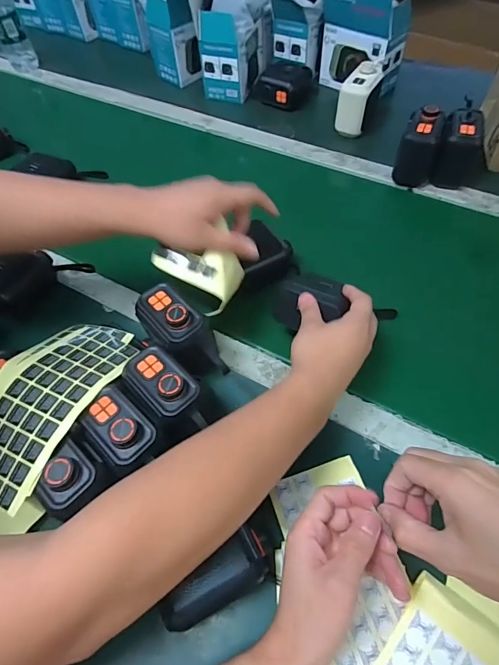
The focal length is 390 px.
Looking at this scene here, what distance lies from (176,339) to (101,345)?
3.44 inches

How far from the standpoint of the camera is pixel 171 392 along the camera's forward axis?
0.361 meters

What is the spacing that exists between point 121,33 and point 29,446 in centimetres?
106.6

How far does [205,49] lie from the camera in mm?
761

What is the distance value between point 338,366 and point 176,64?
0.801 m

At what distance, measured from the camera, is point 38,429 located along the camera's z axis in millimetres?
346

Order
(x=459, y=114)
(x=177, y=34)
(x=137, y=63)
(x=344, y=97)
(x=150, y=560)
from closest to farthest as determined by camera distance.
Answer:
(x=150, y=560), (x=459, y=114), (x=344, y=97), (x=177, y=34), (x=137, y=63)

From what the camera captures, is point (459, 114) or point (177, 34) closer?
point (459, 114)

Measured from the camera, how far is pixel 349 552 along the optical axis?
10.77 inches

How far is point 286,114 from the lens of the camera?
809 mm

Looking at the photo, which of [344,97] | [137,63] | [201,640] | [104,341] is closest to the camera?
[201,640]

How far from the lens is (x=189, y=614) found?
12.47 inches

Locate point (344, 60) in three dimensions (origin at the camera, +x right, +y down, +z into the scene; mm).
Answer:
(191, -549, 784)

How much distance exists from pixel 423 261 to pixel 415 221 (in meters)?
0.074

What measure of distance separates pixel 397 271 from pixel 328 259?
0.143 meters

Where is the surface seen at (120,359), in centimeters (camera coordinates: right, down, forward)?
(-13.8, 2.9, 41.6)

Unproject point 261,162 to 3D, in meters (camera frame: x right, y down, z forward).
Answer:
(0.026, -0.381, 0.873)

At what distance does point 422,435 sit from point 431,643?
0.183 m

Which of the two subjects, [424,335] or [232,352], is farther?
[424,335]

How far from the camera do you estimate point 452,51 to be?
1.074m

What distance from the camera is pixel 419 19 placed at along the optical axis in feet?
5.193

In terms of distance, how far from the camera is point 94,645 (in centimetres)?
22.9

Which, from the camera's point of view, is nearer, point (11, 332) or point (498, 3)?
point (11, 332)
